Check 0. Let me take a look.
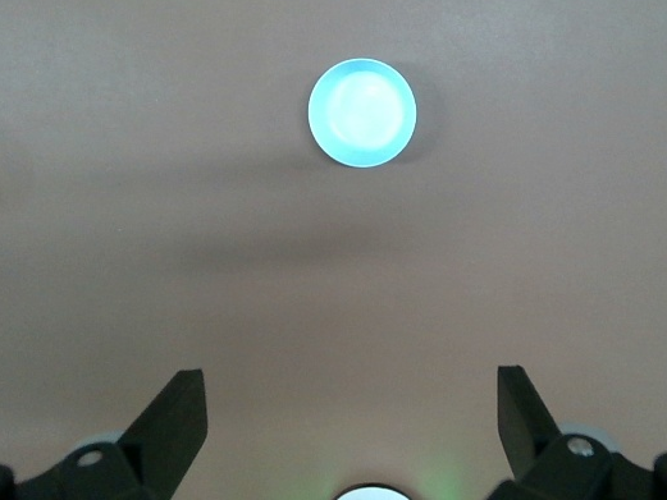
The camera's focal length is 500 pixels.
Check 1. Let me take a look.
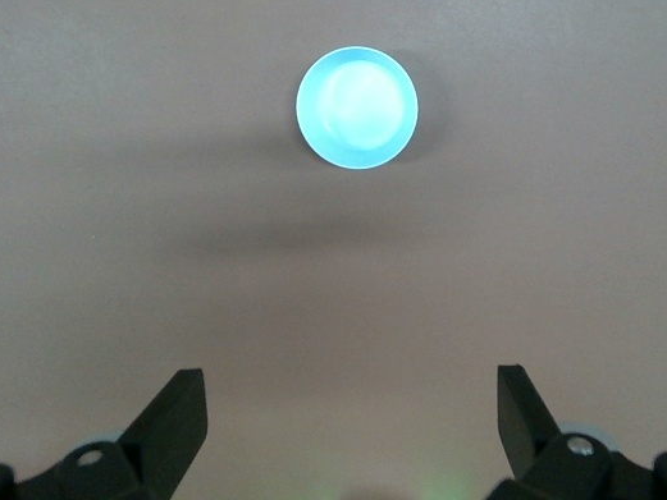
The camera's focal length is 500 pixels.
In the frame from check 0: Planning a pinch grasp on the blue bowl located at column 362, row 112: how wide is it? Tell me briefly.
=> Approximately 12.7 centimetres.
